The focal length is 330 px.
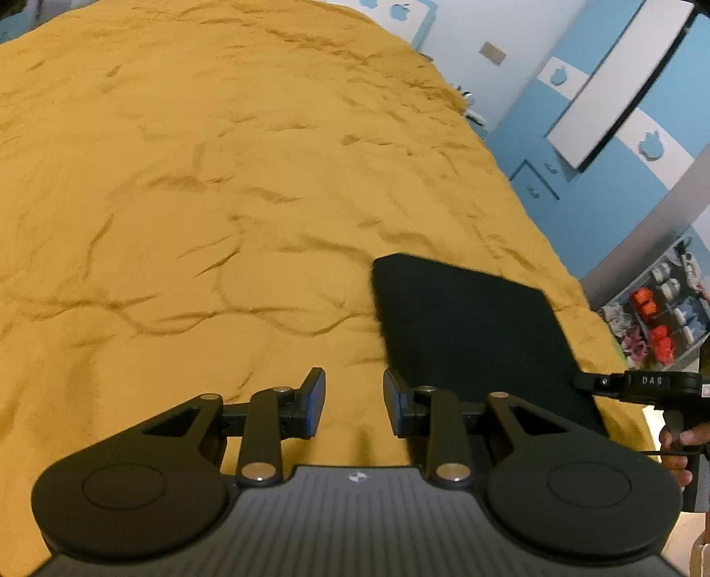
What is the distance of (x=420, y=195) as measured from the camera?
0.454 meters

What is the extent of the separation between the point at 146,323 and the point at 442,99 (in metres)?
1.215

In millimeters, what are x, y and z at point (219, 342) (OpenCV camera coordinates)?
(-94, 34, 214)

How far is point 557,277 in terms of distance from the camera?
0.496 m

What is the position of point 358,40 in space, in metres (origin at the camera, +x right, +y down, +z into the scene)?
(0.013, -0.921, 0.948)

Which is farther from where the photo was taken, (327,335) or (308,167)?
(308,167)

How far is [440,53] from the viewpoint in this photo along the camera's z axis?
1447 mm

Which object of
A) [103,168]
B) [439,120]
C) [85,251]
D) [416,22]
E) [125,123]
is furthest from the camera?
[416,22]

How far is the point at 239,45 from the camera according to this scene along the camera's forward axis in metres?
0.666

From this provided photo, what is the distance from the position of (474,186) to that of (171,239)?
55.2 centimetres

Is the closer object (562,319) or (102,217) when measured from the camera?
(102,217)

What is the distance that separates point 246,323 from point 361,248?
0.494 feet

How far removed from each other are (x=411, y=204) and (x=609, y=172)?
4.304ft

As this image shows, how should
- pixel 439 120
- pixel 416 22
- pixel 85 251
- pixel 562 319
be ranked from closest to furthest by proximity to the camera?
pixel 85 251 < pixel 562 319 < pixel 439 120 < pixel 416 22

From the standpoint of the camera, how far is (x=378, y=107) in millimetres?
656

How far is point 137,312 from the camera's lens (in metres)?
0.198

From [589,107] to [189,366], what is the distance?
1.873m

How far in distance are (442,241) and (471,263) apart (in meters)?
0.048

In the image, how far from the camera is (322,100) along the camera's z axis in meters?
0.562

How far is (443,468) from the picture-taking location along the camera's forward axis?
6.0 cm

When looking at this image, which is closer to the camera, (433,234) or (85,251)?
(85,251)

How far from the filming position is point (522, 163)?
1625 millimetres

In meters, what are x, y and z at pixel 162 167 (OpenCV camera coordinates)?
(-0.204, -0.132, 0.288)
